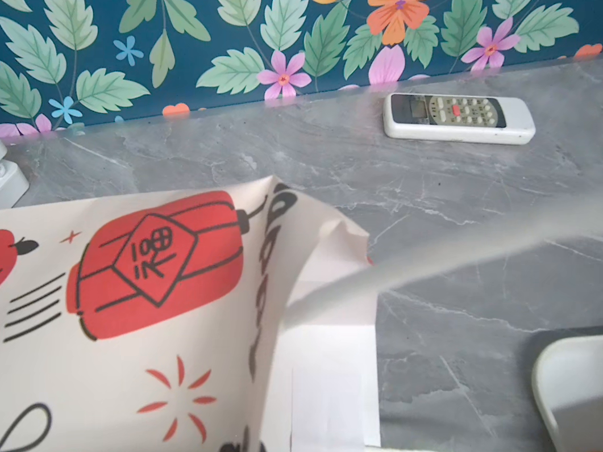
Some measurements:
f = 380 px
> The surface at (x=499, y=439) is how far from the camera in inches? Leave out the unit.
9.5
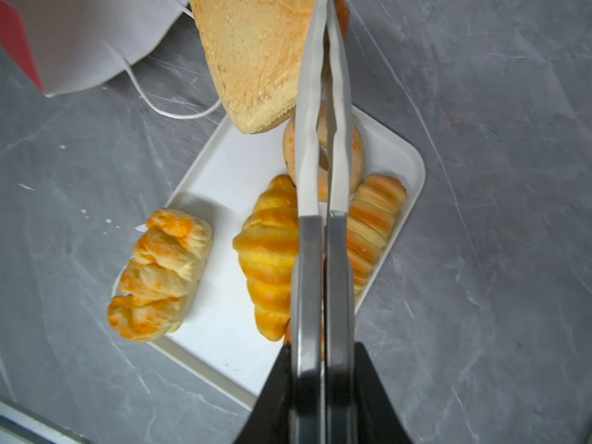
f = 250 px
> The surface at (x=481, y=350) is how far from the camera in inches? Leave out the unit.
10.3
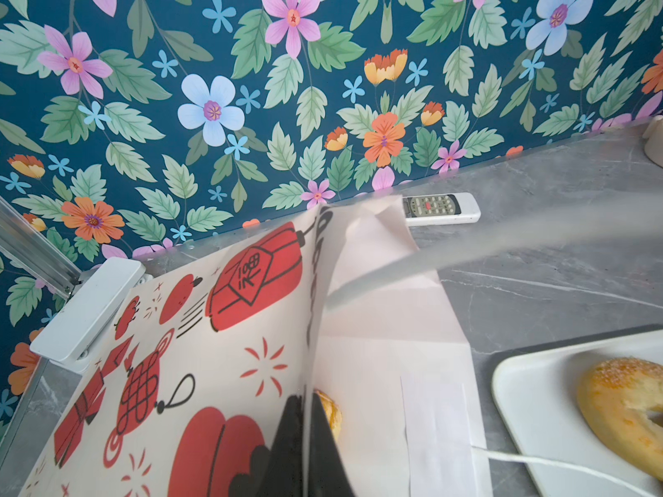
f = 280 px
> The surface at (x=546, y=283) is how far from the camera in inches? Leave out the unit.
13.9
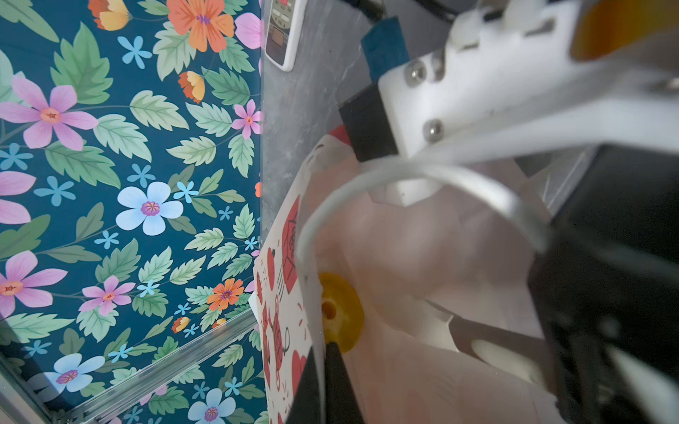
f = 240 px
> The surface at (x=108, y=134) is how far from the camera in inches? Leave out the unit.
12.1
